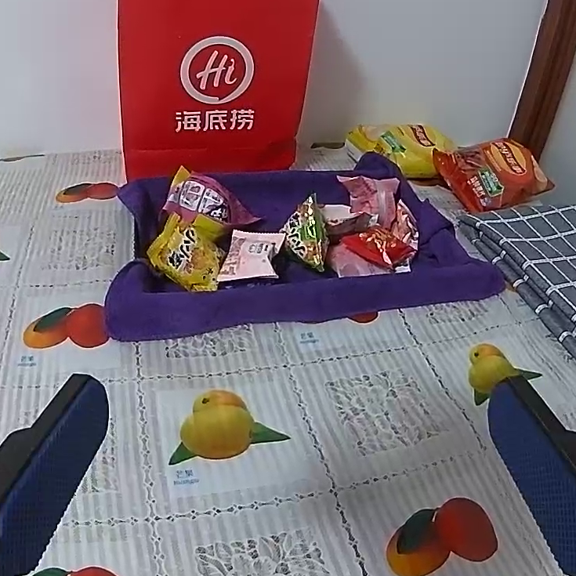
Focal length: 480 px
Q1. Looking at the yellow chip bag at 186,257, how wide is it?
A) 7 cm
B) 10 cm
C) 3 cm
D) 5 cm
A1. A)

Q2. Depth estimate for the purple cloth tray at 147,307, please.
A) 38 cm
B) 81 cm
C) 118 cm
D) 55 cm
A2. A)

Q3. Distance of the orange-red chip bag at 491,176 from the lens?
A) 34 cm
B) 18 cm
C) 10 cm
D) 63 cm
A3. D)

